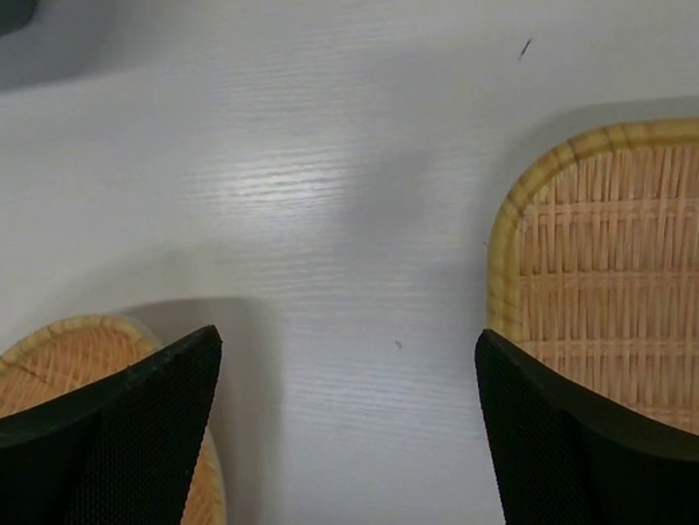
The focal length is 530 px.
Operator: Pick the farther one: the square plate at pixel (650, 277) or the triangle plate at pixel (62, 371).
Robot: the triangle plate
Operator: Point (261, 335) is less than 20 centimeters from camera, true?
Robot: no
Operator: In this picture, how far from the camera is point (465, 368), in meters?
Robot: approx. 0.274 meters
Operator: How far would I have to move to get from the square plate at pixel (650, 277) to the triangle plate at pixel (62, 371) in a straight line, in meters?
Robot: approx. 0.350 meters
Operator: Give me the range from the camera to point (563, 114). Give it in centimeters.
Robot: approx. 24.0 centimeters
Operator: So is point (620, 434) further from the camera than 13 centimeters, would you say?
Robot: no
